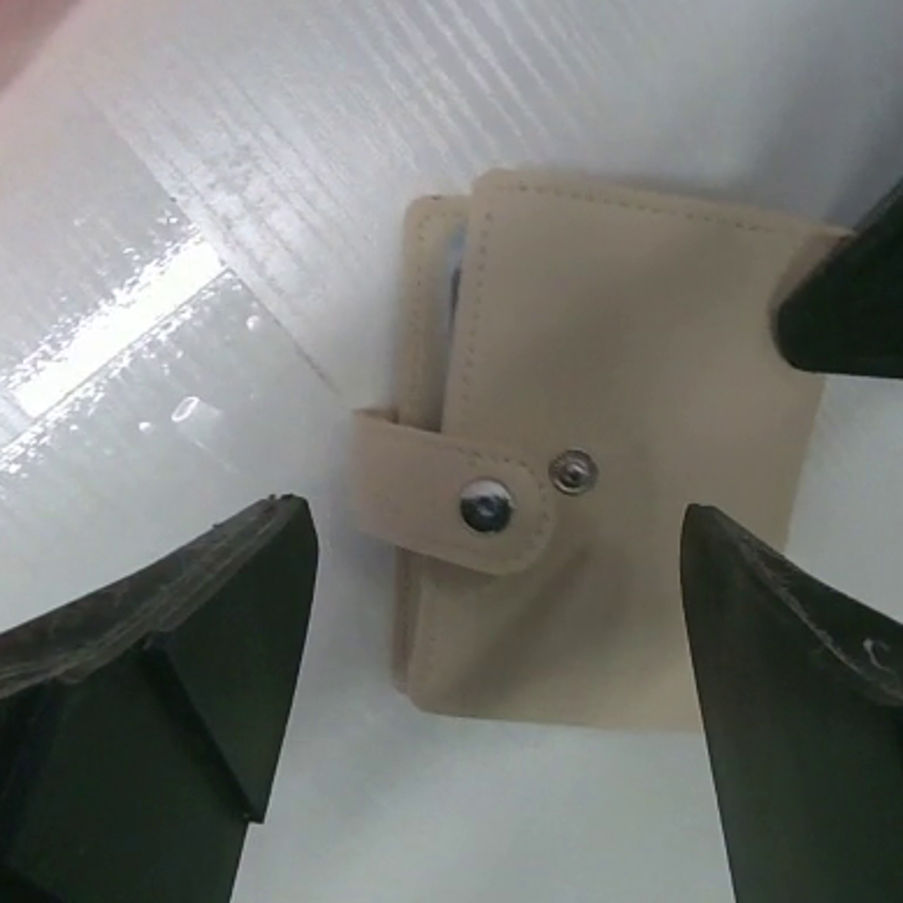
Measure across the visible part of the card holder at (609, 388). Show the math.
Real span ≈ 10.7 cm
Edge pixels: (535, 721), (624, 190)
Apparent span = sqrt((624 - 535)^2 + (721 - 190)^2) = 538 px
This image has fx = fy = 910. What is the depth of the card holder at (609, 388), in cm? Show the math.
Depth = focal length * real span / apparent span = 910 * 10.7 / 538 = 18.1 cm
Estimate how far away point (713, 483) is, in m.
0.179
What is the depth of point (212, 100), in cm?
17.2
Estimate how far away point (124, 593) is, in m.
0.100
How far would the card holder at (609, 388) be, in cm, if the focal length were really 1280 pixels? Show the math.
Depth = focal length * real span / apparent span = 1280 * 10.7 / 538 = 25.5 cm
